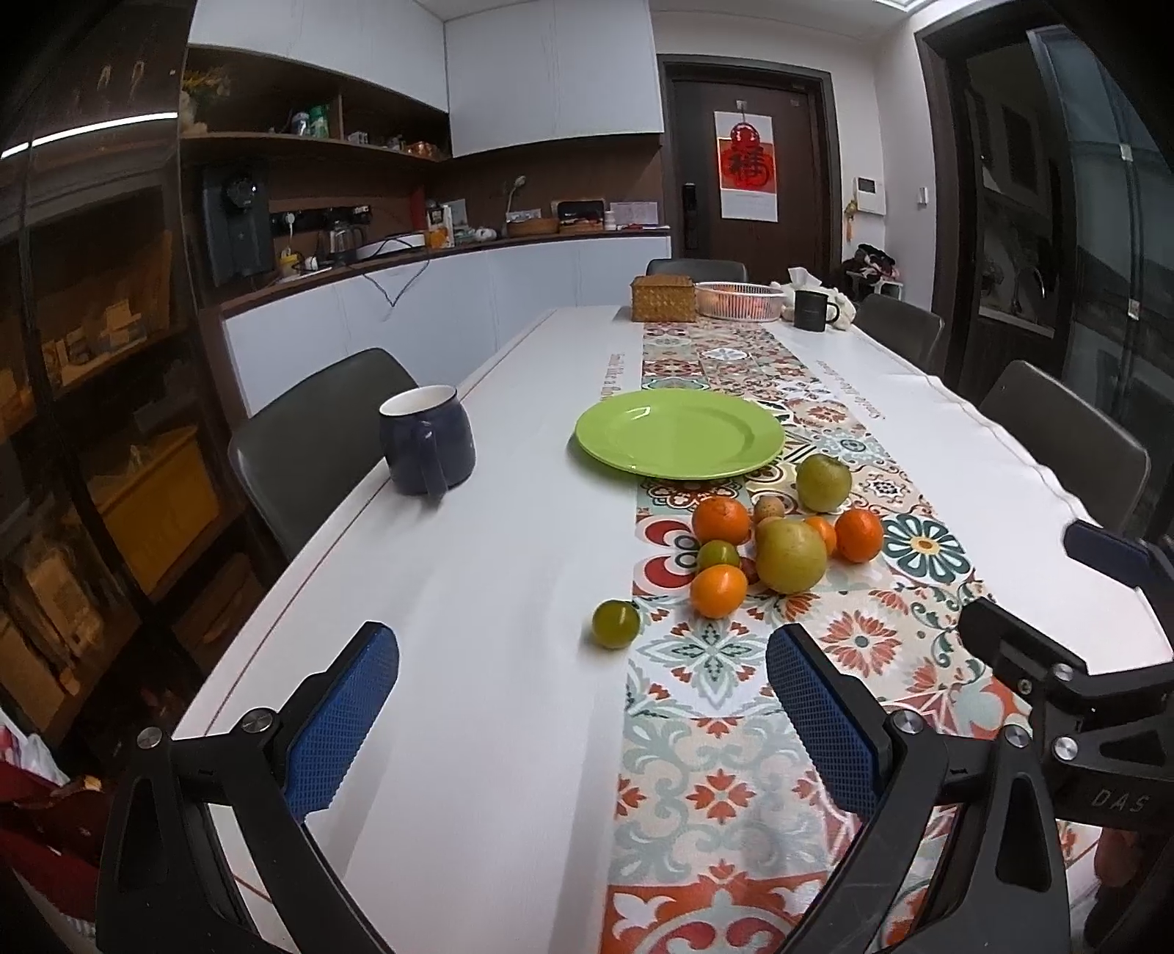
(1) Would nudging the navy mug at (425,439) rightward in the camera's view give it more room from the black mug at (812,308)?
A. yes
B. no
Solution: B
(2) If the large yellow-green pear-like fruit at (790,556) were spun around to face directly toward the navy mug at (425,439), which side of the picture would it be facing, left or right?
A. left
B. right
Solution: A
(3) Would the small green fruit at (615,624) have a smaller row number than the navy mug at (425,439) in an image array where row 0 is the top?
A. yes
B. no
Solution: B
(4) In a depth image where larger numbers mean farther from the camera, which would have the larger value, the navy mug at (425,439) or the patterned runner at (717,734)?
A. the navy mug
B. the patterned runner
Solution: A
